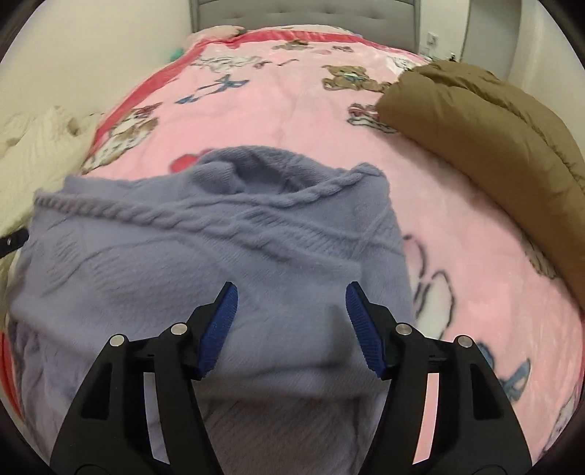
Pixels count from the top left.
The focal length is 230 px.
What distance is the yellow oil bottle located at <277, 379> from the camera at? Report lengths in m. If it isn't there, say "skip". skip
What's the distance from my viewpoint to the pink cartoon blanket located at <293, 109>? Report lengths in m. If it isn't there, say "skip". 0.365 m
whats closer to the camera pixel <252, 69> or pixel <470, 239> Pixel <470, 239>
